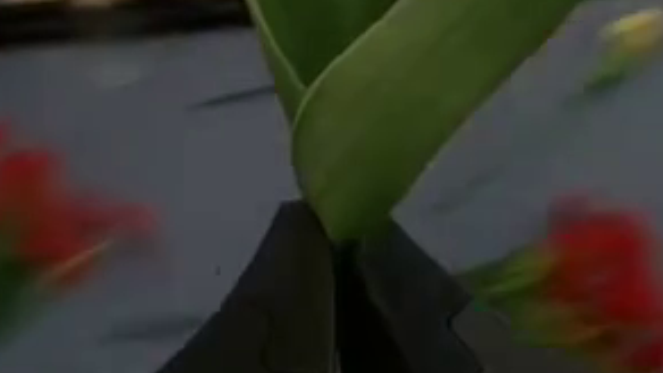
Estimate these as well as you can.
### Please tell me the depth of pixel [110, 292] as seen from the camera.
50.1 cm.

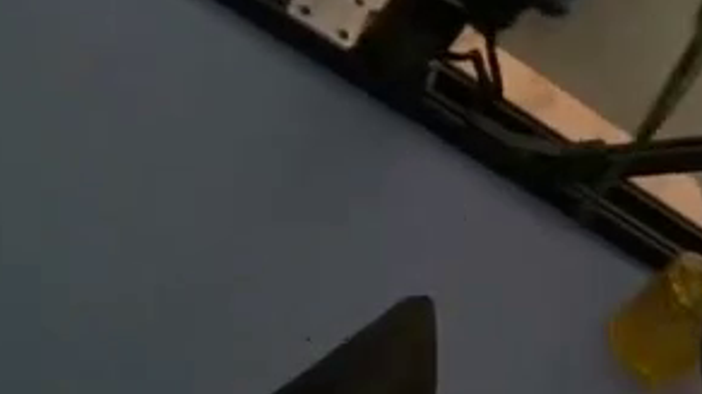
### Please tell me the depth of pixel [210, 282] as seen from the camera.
40.7 cm.

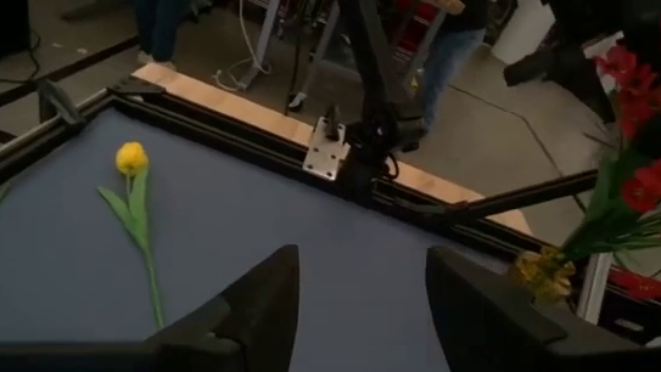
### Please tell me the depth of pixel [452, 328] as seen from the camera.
8.9 cm.

